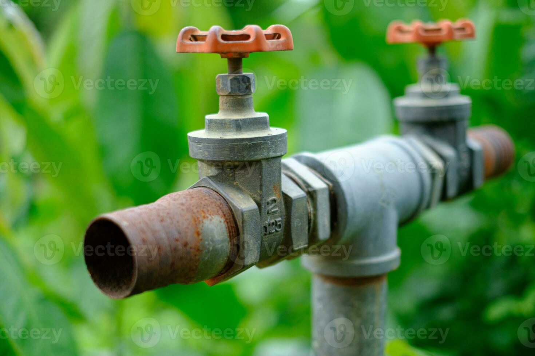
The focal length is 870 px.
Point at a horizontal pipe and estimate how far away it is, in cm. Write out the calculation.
Location: (161, 243)
Edge pixels: (86, 263), (235, 223)
Span in pixels = √((235 - 86)² + (263 - 223)²) = 154 px
Actual span ≈ 10.7 cm
Depth = focal length · actual span / span in pixels = 870 · 10.7 / 154 = 60.4 cm
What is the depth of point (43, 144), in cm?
101.1
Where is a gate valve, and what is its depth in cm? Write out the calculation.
Location: (241, 142)
Edge pixels: (230, 31), (256, 263)
Span in pixels = √((256 - 230)² + (263 - 31)²) = 233 px
Actual span ≈ 17.8 cm
Depth = focal length · actual span / span in pixels = 870 · 17.8 / 233 = 66.5 cm
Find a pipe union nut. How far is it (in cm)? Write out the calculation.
Location: (235, 84)
Edge pixels: (216, 84), (255, 84)
Span in pixels = 255 - 216 = 39 px
Actual span ≈ 3.0 cm
Depth = focal length · actual span / span in pixels = 870 · 3.0 / 39 = 66.9 cm
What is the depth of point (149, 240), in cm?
57.7
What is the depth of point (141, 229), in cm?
57.7
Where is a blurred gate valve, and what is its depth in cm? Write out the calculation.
Location: (440, 104)
Edge pixels: (419, 21), (459, 194)
Span in pixels = √((459 - 419)² + (194 - 21)²) = 178 px
Actual span ≈ 19.0 cm
Depth = focal length · actual span / span in pixels = 870 · 19.0 / 178 = 92.9 cm
